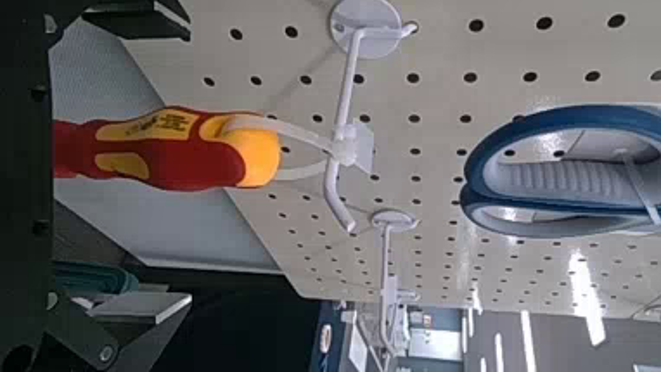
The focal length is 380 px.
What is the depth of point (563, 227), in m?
0.140
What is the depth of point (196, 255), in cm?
50.6
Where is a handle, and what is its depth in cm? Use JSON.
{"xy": [165, 146], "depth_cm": 12.5}
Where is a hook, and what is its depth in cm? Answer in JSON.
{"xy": [345, 94], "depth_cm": 14.6}
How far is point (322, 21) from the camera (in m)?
0.174
